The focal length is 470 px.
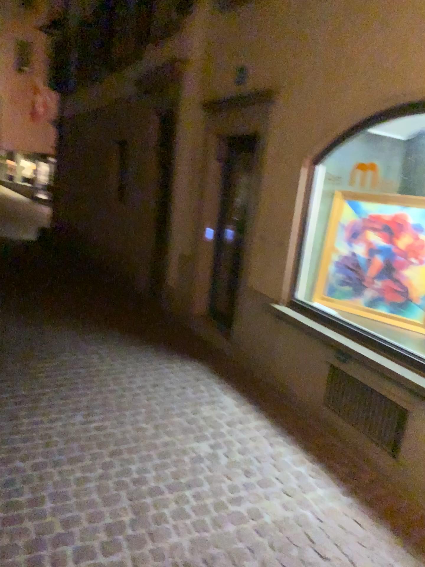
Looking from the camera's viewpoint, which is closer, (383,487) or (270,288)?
(383,487)

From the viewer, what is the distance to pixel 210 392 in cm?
373

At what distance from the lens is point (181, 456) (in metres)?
2.82

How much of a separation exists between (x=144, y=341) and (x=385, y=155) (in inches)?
113

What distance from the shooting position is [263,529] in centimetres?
227

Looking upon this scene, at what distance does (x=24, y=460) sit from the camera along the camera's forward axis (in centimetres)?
268

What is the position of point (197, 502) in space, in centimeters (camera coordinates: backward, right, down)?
(-242, -7, 115)

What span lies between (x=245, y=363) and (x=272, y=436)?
4.06ft

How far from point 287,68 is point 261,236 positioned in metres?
1.38

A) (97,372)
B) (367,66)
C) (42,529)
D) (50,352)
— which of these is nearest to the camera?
(42,529)

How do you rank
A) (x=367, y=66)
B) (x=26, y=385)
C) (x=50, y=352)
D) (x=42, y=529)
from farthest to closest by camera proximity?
(x=50, y=352) → (x=26, y=385) → (x=367, y=66) → (x=42, y=529)

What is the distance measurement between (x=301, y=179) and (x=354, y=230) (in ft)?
1.88

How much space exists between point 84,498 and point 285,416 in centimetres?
154

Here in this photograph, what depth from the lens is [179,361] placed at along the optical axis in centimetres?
438

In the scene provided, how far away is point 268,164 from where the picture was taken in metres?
4.05

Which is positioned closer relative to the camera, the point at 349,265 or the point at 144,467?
the point at 144,467

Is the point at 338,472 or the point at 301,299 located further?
the point at 301,299

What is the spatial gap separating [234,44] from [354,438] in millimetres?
3756

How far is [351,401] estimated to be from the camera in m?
3.08

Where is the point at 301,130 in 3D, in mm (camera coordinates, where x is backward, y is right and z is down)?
(-3598, 678, -1111)

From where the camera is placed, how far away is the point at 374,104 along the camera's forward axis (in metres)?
2.93

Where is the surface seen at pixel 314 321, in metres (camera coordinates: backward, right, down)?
(-3.43, 0.74, 0.32)

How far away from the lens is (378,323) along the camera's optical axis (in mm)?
3314
